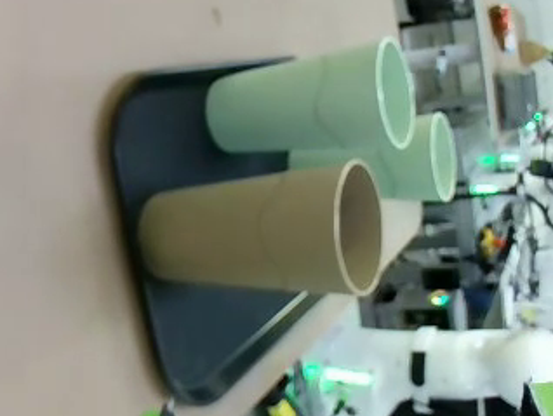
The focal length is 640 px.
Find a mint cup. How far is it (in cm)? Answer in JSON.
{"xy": [343, 100], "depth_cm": 46.5}
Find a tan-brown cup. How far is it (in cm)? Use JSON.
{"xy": [296, 230], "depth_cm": 37.7}
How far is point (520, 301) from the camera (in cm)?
239.5
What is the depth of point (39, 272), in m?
0.36
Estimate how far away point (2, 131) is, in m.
0.34
